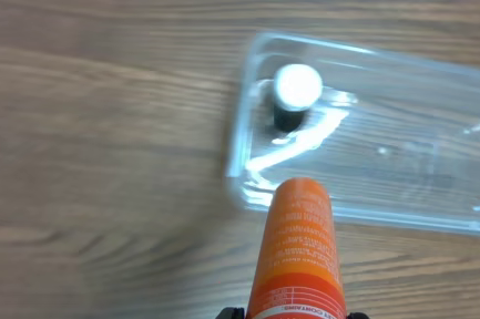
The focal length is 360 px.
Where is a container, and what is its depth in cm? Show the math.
Position in the image: (445, 147)
Opposite edges: (401, 228), (430, 61)
Size in pixels = sqrt((430 - 401)**2 + (228 - 61)**2) = 169 px
True size ~ 18.3 cm
Depth = focal length * true size / size in pixels = 360 * 18.3 / 169 = 39.0 cm
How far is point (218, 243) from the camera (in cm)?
36.2
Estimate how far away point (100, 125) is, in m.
0.333
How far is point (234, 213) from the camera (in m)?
0.362
